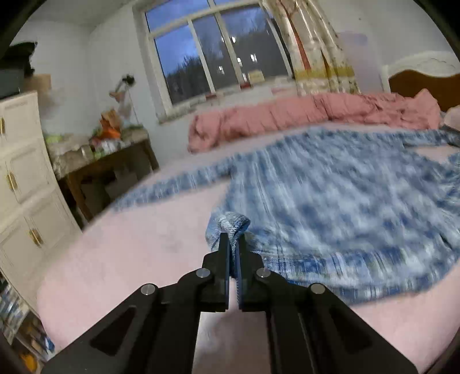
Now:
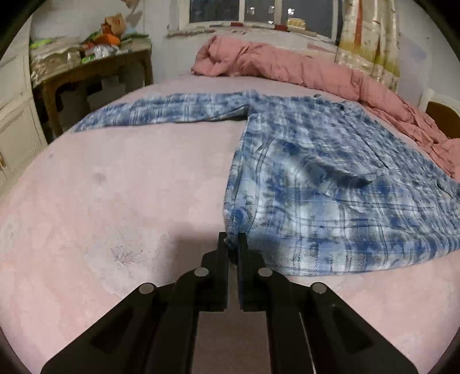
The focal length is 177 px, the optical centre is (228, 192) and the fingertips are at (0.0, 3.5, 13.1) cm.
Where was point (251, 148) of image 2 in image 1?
[234, 198]
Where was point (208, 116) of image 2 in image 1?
[207, 183]
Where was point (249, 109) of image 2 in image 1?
[230, 169]
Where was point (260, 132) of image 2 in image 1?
[239, 185]
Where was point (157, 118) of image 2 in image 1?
[175, 193]
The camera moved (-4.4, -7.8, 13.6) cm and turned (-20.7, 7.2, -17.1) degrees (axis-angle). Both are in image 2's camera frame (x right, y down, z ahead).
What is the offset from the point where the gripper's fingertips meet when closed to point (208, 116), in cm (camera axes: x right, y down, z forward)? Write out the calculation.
Match in image 1: (207, 183)
Lens distortion: too large to triangulate
Depth by eye ≈ 29.4 cm
Right of the camera ≈ -3.7 cm
Down from the camera ≈ -13.6 cm
Offset = (right, down, depth) - fingertips = (-3.7, -13.6, 29.4) - (0.0, 3.5, 13.1) = (-3.7, -17.1, 16.3) cm
Between the fingers? no
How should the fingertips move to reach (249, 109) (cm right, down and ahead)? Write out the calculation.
Match in image 1: (230, 169)
Lens distortion: small
With the camera's turn undone = (230, 169) rotated by (20.7, -7.2, 17.1) degrees = (225, 97)
Disparity in x = 225 - 249 = -24 px
Pixels from centre = 225 - 228 = -3 px
Depth = (focal length × move right - pixels from centre × move ahead) / disparity = (177 × (-4.4) - (-3) × 13.6) / (-24) = (-778.8 - (-40.8)) / (-24) = -738 / (-24) = 30.8 cm
Right of the camera ≈ 3.9 cm
Down from the camera ≈ -15.6 cm
Offset = (right, down, depth) - fingertips = (3.9, -15.6, 30.8) - (0.0, 3.5, 13.1) = (3.9, -19.1, 17.7) cm
Between the fingers? no
